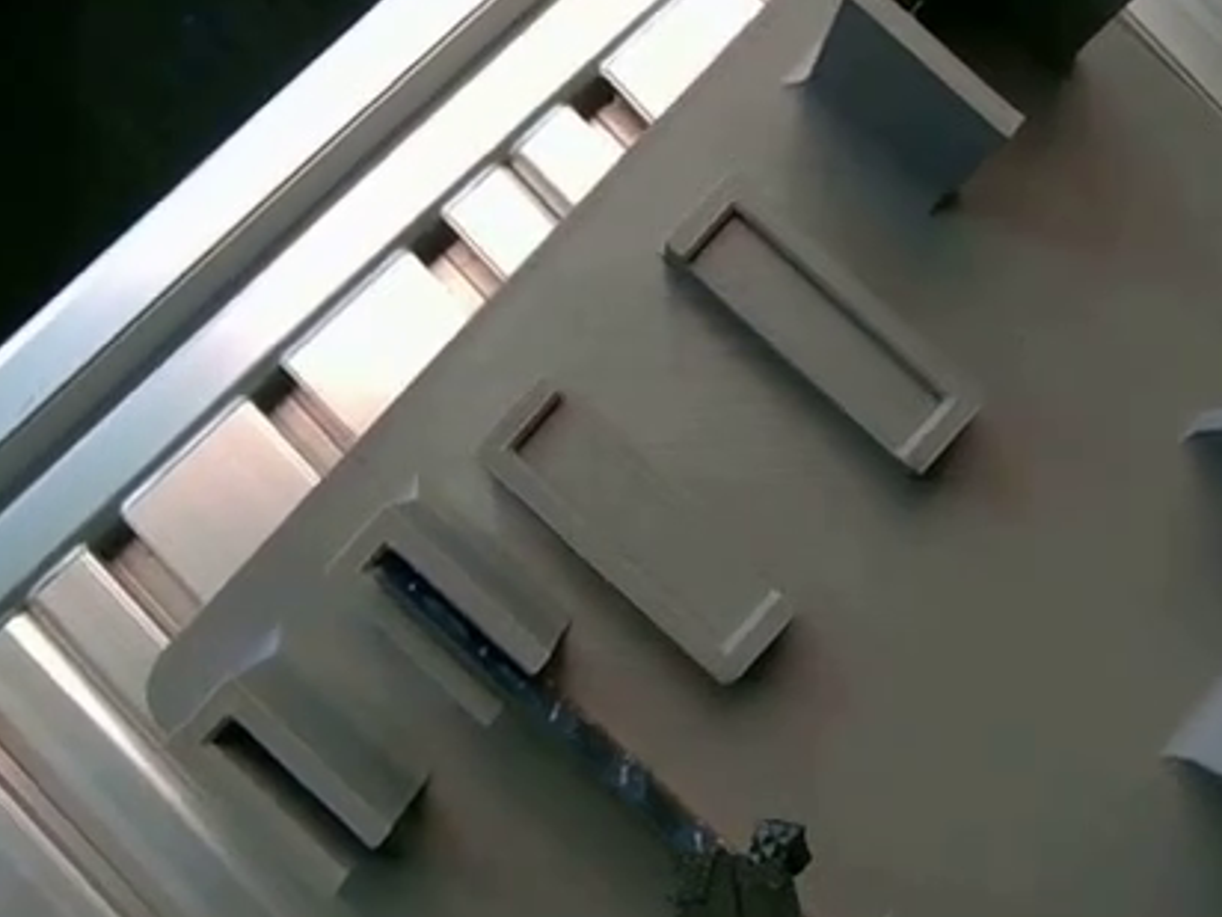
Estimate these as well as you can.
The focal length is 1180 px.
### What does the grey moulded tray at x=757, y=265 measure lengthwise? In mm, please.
57 mm

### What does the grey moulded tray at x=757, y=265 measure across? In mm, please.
17 mm

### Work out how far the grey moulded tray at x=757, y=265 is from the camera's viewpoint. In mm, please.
199 mm

